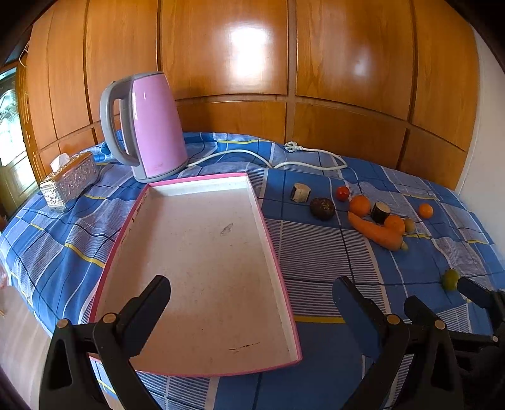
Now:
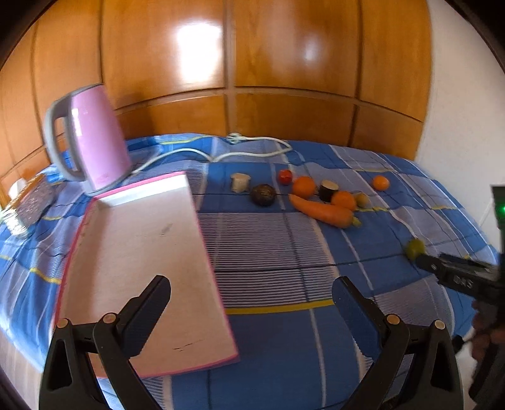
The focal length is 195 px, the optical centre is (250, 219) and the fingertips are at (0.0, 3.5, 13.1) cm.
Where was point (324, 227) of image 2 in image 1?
[376, 248]
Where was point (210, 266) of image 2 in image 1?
[277, 272]
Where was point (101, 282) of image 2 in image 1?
[150, 272]
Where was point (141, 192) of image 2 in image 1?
[200, 187]
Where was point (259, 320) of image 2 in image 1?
[317, 328]
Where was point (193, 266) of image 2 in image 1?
[254, 270]
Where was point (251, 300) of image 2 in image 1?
[310, 309]
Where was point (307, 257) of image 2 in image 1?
[360, 274]
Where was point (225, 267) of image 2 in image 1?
[286, 275]
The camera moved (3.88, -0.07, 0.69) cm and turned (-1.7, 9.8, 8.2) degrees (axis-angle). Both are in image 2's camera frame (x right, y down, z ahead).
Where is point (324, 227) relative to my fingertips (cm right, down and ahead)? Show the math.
Match in image 1: (376, 248)
Lens distortion: too large to triangulate
Depth ≈ 25.9 cm
Right of the camera ≈ 10.4 cm
Down from the camera ≈ 1.2 cm
Offset = (right, down, depth) − fingertips = (10.4, 1.2, 25.9) − (0.0, 3.5, 13.1) = (10.4, -2.3, 12.8) cm
Would closing now pinch that exact spot? no
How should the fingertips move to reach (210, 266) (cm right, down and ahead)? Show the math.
Match in image 1: (277, 272)
Lens distortion: too large to triangulate
Depth ≈ 16.6 cm
Right of the camera ≈ -3.6 cm
Down from the camera ≈ 4.2 cm
Offset = (right, down, depth) − fingertips = (-3.6, 4.2, 16.6) − (0.0, 3.5, 13.1) = (-3.6, 0.7, 3.5) cm
Would closing now pinch that exact spot? no
